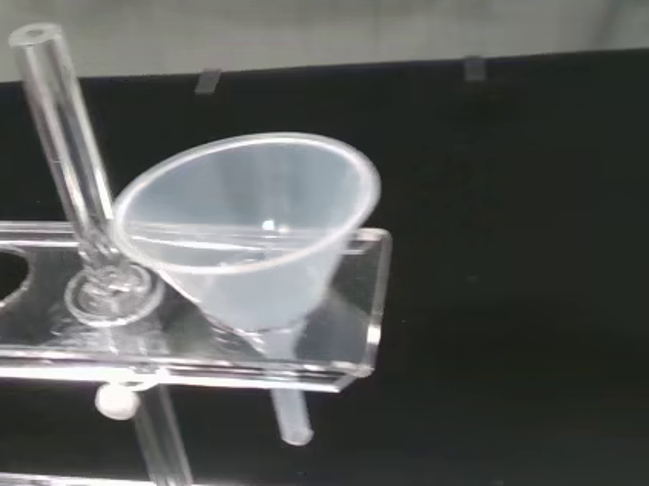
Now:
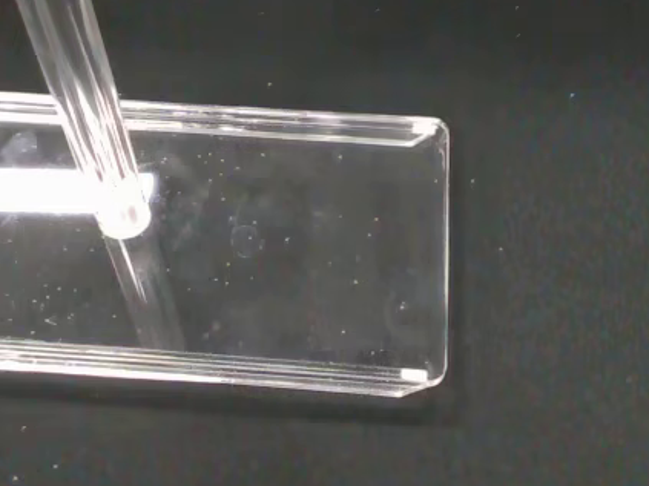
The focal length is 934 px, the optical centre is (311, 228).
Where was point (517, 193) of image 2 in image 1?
out of view
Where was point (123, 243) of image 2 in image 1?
out of view
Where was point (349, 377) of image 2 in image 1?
out of view
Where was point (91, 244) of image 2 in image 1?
out of view
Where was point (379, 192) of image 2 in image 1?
out of view
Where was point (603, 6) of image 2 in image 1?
[525, 416]
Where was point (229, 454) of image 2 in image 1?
out of view
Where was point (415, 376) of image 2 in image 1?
out of view
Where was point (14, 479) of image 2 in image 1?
out of view
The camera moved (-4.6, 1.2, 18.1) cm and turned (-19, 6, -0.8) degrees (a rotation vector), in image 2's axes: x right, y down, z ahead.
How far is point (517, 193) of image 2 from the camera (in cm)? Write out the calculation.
Same point in image 1: out of view, so can't triangulate
Depth ≈ 29.8 cm
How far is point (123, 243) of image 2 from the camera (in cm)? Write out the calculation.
Same point in image 1: out of view, so can't triangulate
Depth ≈ 28.6 cm
